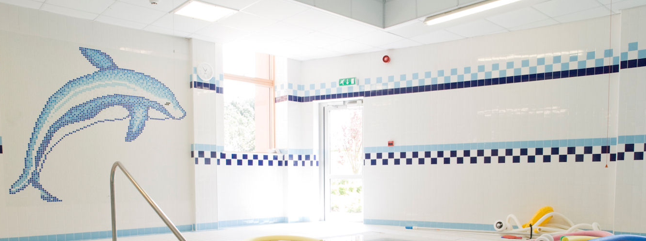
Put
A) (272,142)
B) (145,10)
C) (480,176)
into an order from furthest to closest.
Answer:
(272,142) > (480,176) > (145,10)

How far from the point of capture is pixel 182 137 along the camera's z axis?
6371 mm

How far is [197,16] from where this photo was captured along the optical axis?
5406 millimetres

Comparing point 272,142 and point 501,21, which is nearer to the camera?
point 501,21

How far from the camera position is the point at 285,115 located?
7.63m

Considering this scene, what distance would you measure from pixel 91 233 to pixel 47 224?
0.49 meters

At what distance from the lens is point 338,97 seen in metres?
7.52

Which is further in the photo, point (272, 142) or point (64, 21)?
point (272, 142)

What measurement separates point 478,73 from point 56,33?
18.0 ft

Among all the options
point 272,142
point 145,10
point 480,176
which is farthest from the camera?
point 272,142

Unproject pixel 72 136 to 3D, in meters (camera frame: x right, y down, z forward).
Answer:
(-3.04, 0.20, 5.40)

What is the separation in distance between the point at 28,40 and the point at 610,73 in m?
6.90

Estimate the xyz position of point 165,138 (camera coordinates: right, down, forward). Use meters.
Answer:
(-2.21, 0.26, 6.19)

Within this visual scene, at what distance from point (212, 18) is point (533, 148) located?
176 inches

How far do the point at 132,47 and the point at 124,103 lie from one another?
2.48 ft

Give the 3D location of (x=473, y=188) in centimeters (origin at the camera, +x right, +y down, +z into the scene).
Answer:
(213, 97, 620)

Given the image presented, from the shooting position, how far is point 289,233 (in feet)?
19.5

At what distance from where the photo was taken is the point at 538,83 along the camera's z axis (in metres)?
5.81

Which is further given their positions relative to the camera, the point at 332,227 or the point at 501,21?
the point at 332,227

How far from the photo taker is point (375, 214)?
7.08 meters

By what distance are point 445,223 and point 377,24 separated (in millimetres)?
3016

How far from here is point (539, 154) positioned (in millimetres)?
5755

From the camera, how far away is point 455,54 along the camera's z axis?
645 cm
